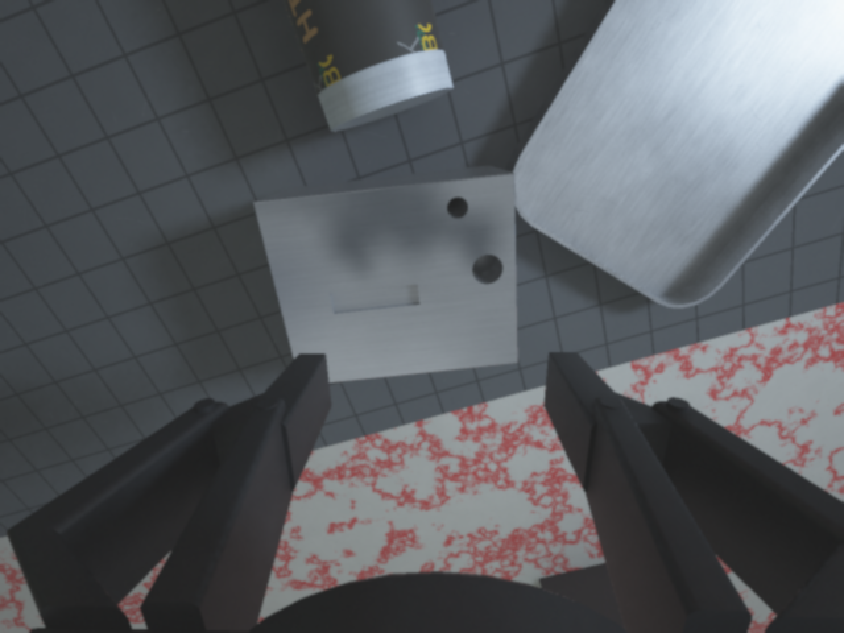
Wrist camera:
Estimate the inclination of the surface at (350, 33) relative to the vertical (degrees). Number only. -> 78
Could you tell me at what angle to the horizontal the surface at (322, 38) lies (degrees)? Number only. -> 35
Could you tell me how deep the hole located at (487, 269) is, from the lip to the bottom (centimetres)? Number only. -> 2.0
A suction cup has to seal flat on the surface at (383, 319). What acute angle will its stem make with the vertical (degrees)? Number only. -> 0
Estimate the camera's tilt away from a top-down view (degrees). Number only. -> 23
